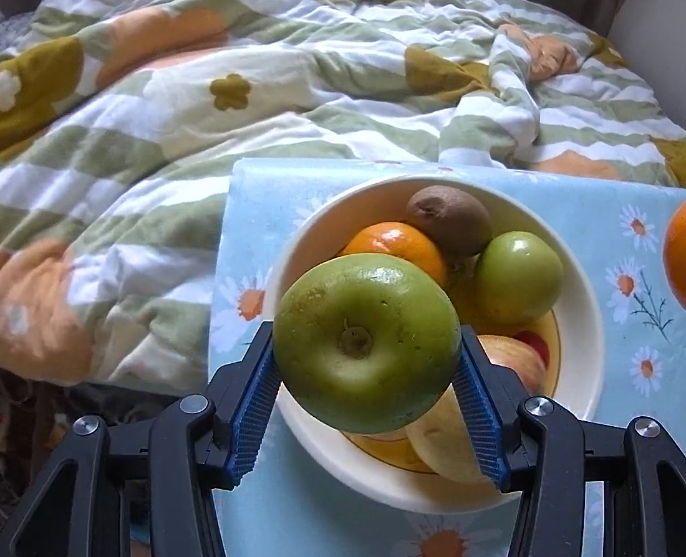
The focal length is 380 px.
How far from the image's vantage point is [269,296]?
0.19 m

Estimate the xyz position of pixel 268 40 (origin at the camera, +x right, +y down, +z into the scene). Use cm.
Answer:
(-15.1, -45.1, 62.6)

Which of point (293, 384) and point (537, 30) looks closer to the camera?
point (293, 384)

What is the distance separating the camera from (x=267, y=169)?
279mm

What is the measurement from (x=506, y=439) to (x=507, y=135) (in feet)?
1.68

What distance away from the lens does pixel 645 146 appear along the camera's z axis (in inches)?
21.67

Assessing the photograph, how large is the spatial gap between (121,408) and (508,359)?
697mm

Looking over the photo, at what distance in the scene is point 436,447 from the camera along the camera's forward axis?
5.73 inches

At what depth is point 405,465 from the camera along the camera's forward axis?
0.607 ft

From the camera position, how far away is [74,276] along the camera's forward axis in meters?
0.41

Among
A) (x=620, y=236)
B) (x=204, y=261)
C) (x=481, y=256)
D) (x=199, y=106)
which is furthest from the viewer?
(x=199, y=106)

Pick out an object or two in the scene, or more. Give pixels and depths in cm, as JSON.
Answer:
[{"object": "small green apple", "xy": [517, 276], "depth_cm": 19.1}, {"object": "cream bowl", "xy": [583, 301], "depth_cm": 21.0}, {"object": "kiwi", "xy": [448, 217], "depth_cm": 19.5}, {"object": "big green apple", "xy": [367, 342], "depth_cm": 8.9}]

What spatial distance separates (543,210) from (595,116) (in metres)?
0.60

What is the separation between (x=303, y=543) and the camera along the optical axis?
0.557 feet

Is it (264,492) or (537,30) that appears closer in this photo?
(264,492)

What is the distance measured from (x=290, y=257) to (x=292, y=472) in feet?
0.39

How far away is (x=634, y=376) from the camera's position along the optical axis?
219mm

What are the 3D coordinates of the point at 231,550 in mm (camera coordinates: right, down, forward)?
(-61, 147, 161)
